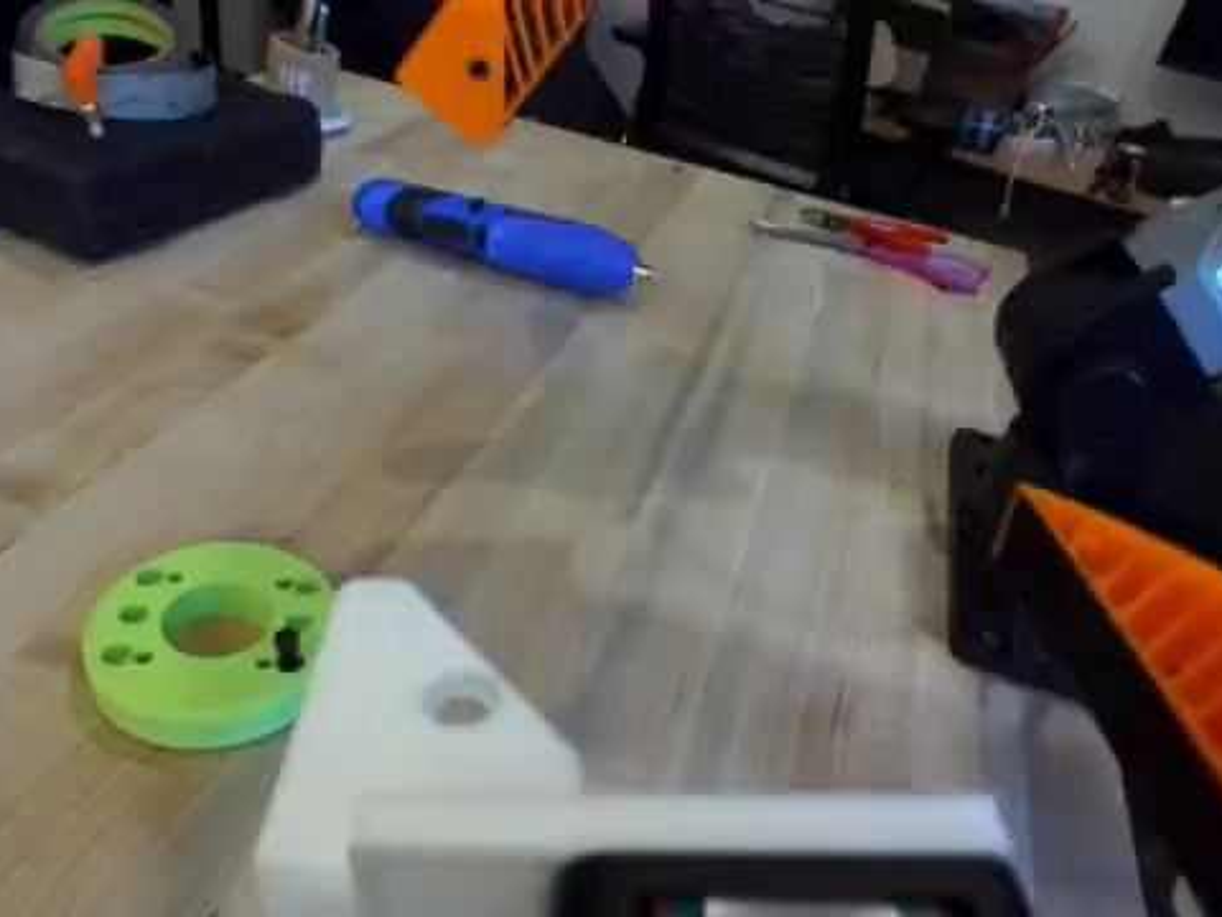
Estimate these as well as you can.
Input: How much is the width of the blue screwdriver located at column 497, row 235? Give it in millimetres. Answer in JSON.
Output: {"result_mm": 45}
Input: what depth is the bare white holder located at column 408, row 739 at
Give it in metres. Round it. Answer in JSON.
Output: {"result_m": 0.10}
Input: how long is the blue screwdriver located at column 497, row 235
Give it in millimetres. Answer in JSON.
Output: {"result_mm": 216}
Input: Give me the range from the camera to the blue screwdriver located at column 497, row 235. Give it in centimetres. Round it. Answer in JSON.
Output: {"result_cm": 63}
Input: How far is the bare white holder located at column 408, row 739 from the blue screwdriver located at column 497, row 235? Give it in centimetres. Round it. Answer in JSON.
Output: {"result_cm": 56}
